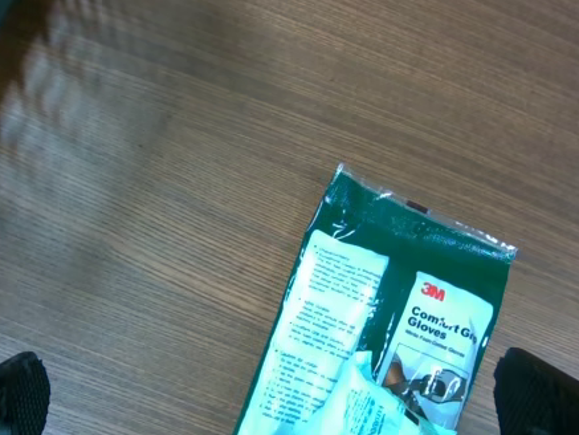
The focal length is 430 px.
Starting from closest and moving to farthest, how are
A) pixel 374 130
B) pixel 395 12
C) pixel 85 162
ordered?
1. pixel 85 162
2. pixel 374 130
3. pixel 395 12

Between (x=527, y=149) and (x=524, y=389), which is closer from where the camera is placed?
(x=524, y=389)

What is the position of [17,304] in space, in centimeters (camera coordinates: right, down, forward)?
(-16.6, 5.3, 25.4)

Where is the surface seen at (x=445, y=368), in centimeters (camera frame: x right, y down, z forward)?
(9.6, 9.2, 26.6)

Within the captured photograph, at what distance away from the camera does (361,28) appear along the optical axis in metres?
0.318

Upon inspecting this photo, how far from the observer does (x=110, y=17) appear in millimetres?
296

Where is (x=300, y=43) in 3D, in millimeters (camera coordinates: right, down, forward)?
(7, -125, 310)

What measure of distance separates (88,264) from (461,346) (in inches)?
9.41

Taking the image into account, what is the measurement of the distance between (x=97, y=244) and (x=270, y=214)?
112mm

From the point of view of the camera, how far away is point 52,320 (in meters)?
0.255

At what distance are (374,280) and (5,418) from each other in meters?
0.222

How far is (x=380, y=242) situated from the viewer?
0.911ft

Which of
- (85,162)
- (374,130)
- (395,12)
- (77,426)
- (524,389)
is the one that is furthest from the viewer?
(395,12)

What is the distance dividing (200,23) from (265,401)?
25.5 centimetres

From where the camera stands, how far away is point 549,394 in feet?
0.246

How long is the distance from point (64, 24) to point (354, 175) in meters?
0.225

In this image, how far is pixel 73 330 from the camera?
0.839 ft

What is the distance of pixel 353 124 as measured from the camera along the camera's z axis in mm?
304

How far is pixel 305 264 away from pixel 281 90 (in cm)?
12.3

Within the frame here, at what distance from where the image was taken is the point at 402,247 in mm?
279

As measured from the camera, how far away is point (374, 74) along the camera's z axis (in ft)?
1.026

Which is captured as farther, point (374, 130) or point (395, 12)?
point (395, 12)

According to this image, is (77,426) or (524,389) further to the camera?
(77,426)
